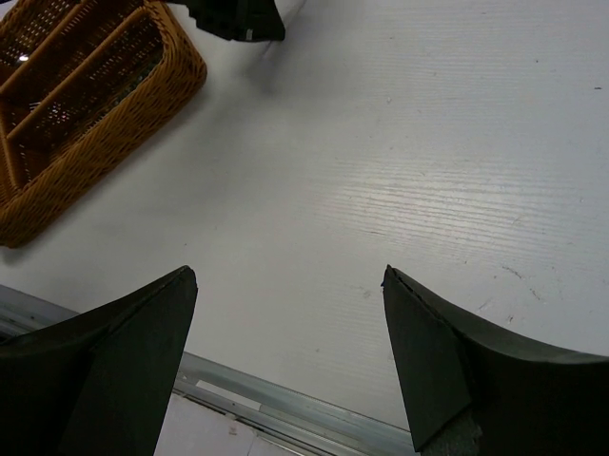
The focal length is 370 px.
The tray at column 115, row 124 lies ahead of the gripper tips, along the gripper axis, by 275 mm.
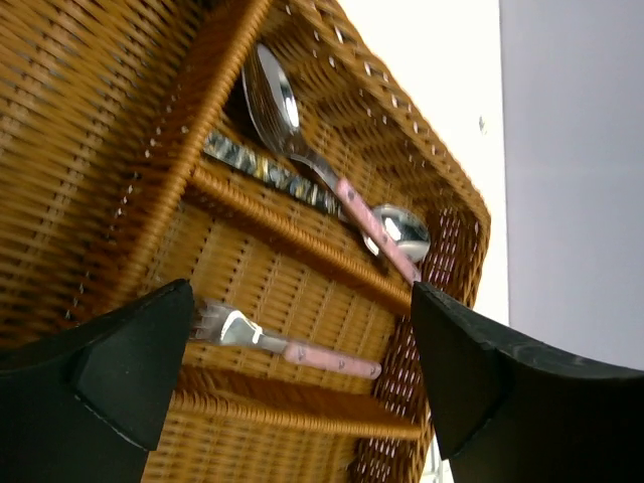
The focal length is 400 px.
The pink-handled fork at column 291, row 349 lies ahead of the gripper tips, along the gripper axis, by 27 mm.
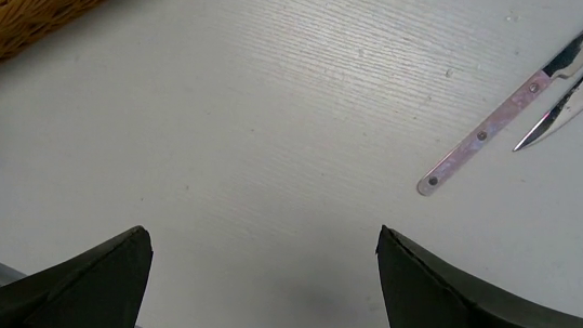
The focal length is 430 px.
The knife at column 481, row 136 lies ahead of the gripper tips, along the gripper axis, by 139 mm.
